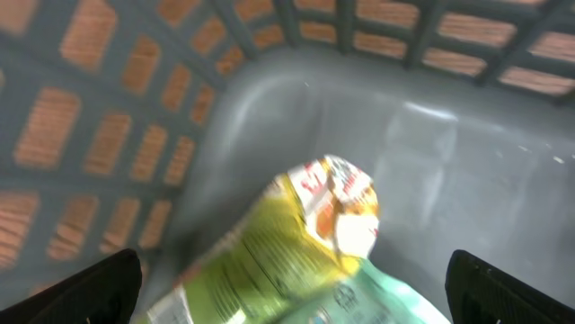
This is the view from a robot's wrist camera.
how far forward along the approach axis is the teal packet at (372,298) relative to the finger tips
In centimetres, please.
Roughly 2.4 cm ahead of the tips.
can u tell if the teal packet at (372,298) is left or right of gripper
Right, that's it.
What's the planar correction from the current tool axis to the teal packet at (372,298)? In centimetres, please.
Move 4.0 cm right and 4.5 cm down.
